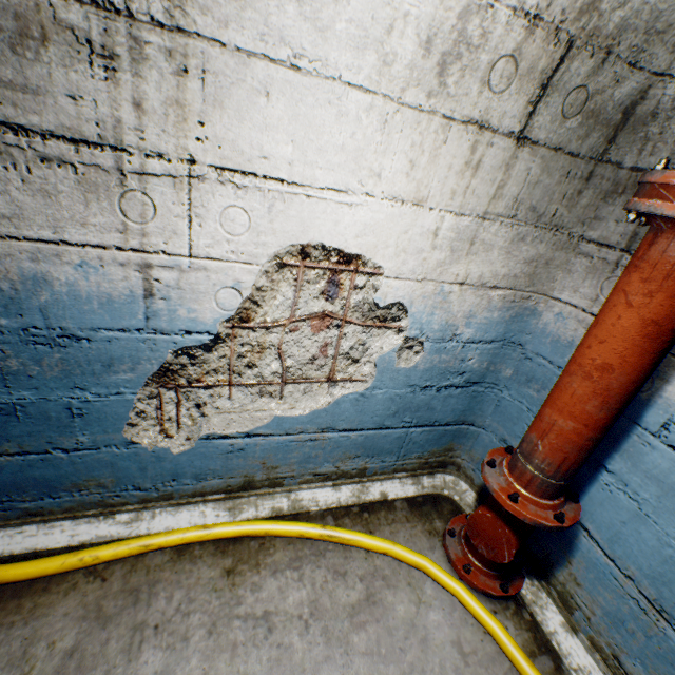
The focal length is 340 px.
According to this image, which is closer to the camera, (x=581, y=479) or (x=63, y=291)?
(x=63, y=291)

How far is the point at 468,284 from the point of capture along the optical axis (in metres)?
1.76

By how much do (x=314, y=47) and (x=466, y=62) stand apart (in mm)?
551

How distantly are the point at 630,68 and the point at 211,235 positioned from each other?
1.77 metres

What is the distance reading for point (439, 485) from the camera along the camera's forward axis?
2521mm

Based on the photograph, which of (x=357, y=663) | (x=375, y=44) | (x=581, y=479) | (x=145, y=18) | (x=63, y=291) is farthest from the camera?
(x=581, y=479)

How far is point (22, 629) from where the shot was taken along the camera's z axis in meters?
1.46

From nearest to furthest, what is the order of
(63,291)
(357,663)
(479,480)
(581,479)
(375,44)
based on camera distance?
(375,44), (63,291), (357,663), (581,479), (479,480)

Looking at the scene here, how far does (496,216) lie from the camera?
1.61 m

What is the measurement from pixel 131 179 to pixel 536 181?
1.68 metres

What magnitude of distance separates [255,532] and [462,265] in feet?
6.19

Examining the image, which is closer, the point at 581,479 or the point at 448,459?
the point at 581,479

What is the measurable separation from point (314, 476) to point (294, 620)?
718mm

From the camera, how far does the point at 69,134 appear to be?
40.8 inches

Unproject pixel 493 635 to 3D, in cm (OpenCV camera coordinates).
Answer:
(82, 156, 177)

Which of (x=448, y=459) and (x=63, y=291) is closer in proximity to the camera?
(x=63, y=291)

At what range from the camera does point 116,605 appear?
1.60m

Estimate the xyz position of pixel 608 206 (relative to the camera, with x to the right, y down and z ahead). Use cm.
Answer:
(132, -64, 165)

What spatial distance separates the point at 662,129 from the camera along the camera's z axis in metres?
1.44

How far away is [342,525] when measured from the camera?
217 cm

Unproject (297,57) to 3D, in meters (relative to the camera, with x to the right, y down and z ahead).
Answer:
(-0.13, -0.90, 1.08)

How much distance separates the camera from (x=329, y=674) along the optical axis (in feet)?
5.03

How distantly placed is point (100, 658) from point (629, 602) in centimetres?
235
